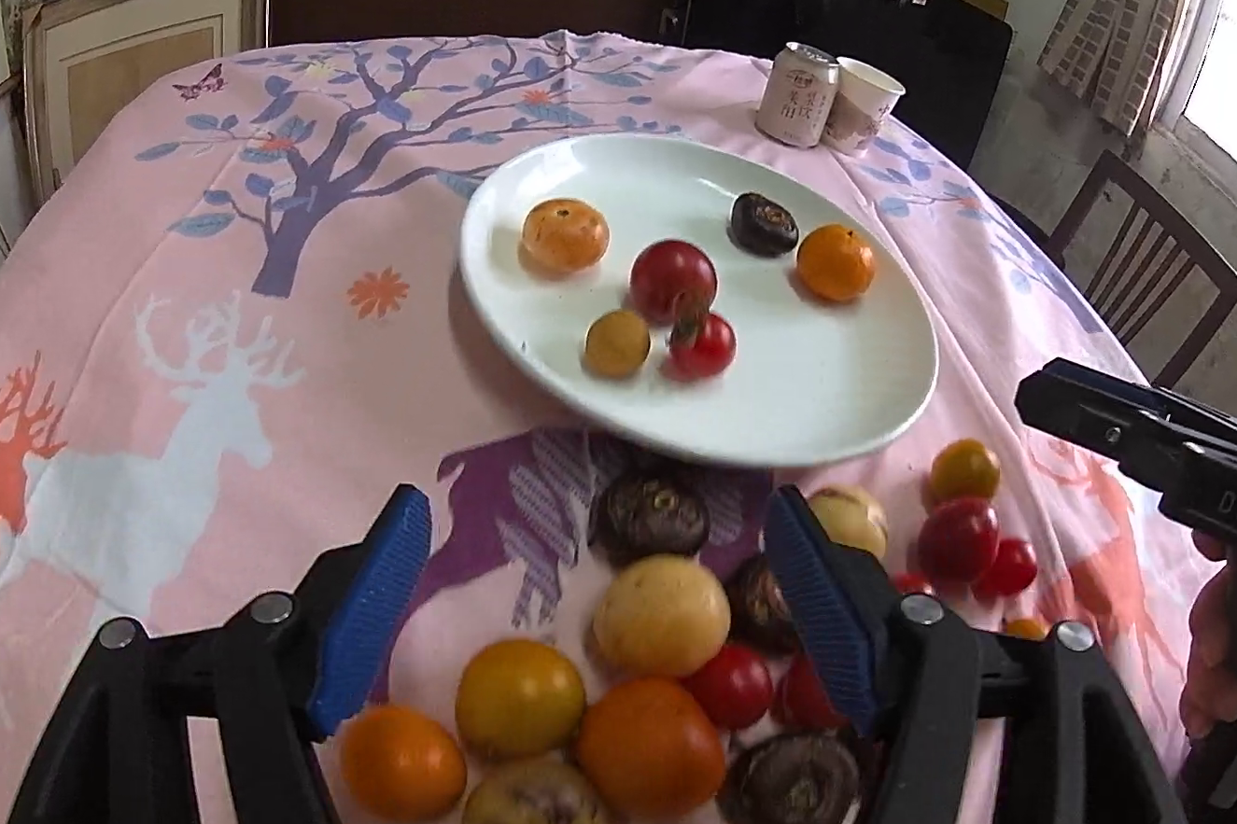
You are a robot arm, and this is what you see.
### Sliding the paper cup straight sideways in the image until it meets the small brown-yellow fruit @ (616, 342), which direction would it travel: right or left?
left

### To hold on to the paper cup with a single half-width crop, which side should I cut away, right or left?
left

